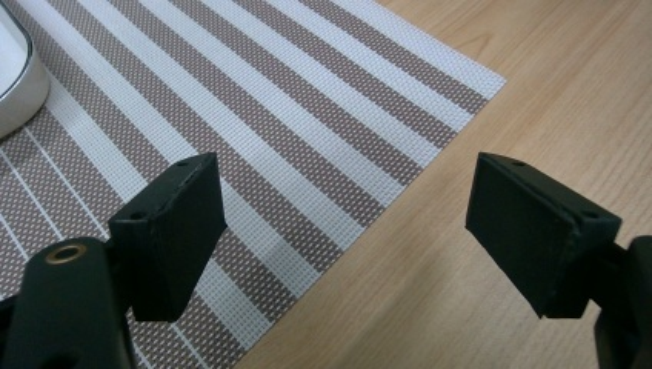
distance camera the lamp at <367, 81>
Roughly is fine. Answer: I can't find the lamp in this picture.
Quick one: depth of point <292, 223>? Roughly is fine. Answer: 125mm.
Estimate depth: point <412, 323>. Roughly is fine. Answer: 110mm.
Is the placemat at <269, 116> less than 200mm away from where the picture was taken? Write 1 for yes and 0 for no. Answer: 1
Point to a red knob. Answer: This image doesn't seem to have a red knob in it.
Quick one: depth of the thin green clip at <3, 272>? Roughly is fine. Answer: I can't answer that: there isn't a thin green clip in the photo.
